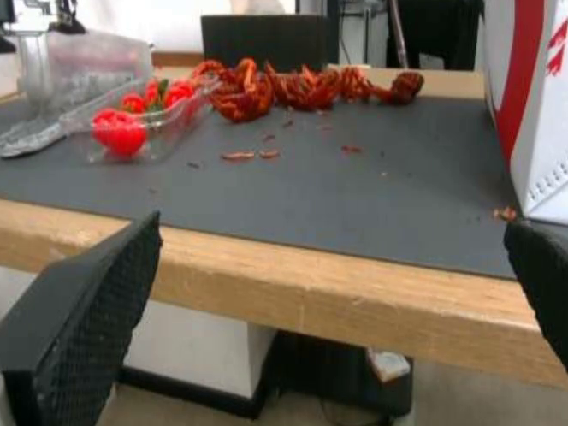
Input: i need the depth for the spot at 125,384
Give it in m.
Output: 1.324m
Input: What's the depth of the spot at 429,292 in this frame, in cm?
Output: 21.3cm
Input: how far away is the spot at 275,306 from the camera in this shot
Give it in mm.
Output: 229mm
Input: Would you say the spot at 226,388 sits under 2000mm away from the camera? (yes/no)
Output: yes
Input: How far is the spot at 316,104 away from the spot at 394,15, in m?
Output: 2.327m
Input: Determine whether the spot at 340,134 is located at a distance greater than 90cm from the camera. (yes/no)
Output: no
